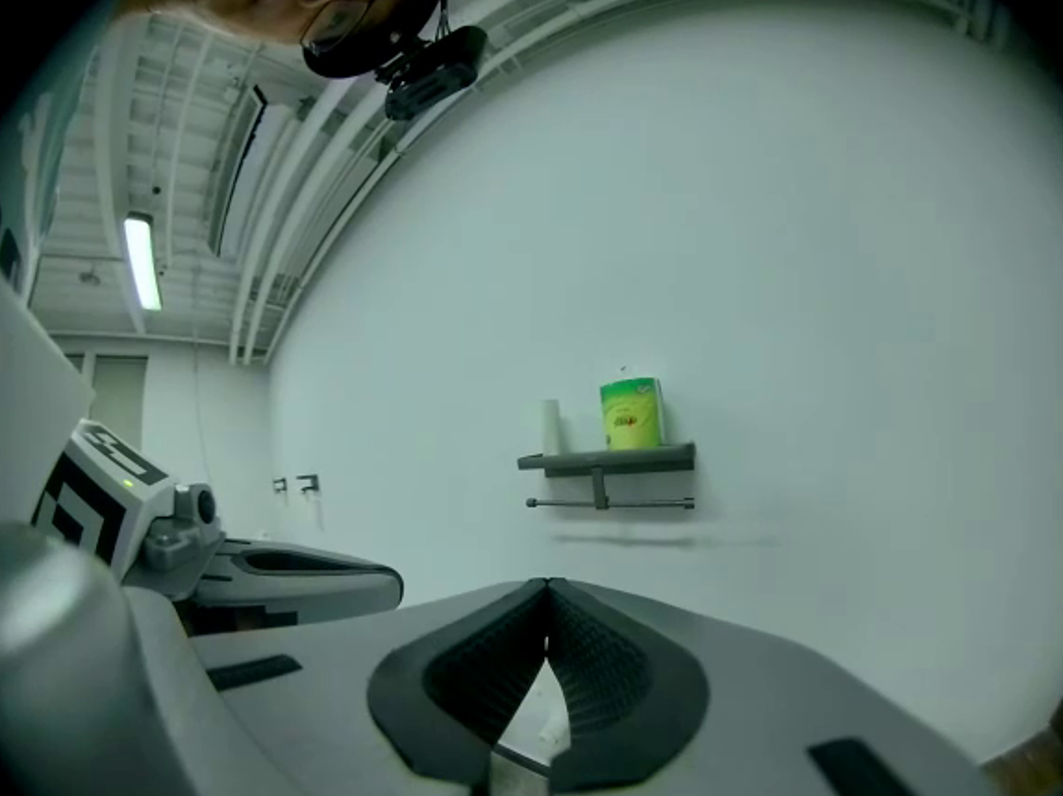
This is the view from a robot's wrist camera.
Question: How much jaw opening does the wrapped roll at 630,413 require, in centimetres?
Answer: Somewhere near 9.2cm.

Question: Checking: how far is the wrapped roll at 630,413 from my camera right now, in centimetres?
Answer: 39.4cm, roughly.

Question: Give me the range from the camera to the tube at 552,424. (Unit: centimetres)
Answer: Roughly 49.8cm.

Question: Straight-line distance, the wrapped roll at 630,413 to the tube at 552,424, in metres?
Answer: roughly 0.153m

